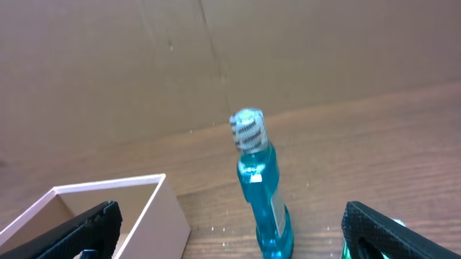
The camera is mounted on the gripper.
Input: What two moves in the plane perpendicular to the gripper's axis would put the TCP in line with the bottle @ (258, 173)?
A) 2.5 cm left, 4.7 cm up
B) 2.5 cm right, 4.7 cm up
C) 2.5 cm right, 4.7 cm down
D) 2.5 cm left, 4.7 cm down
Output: C)
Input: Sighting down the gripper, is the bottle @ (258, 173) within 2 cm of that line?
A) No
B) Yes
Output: A)
